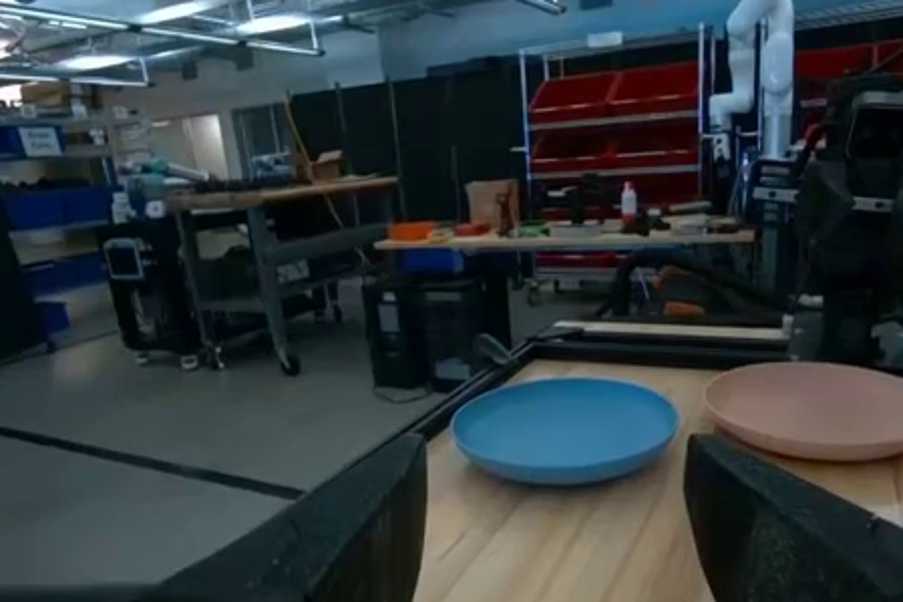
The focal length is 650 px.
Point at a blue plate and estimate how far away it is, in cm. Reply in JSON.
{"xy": [564, 425], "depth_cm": 62.1}
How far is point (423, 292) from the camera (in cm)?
348.5
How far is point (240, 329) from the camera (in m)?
4.302
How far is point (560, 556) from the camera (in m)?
0.426
